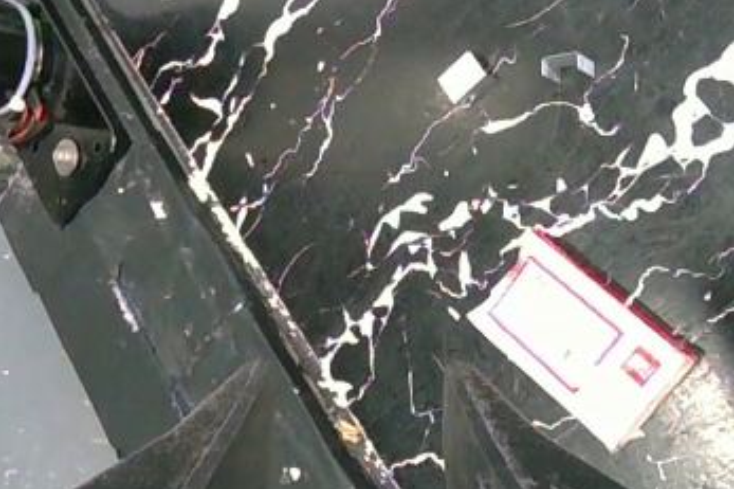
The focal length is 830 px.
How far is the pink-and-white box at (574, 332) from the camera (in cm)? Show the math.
True size ~ 6.5 cm
Edge pixels: (507, 275), (658, 405)
Apparent size = sqrt((658 - 507)**2 + (405 - 275)**2) = 199 px
Depth = focal length * true size / apparent size = 830 * 6.5 / 199 = 27.1 cm
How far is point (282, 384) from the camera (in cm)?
36.8
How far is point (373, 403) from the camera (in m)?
0.334
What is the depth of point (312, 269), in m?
0.353
